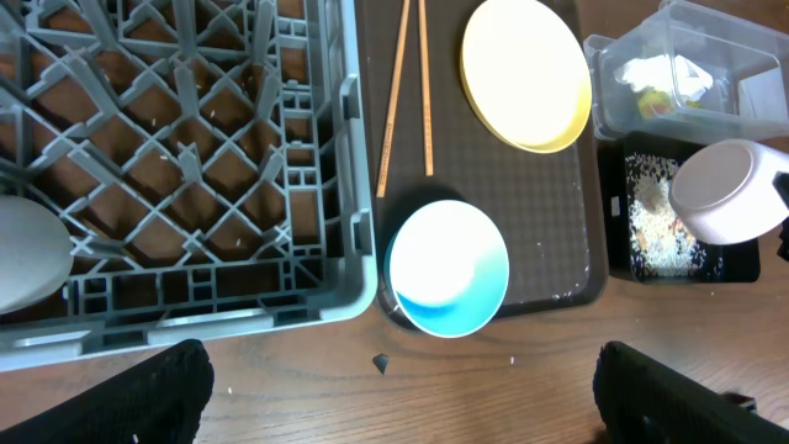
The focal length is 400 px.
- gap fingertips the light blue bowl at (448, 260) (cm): 31
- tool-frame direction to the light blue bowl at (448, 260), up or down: down
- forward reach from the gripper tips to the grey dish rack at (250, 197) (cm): 23
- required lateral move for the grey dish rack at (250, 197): left
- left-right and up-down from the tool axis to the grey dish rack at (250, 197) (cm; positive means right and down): [-12, 5]
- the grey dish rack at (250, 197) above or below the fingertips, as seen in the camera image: above
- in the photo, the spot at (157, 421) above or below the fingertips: below
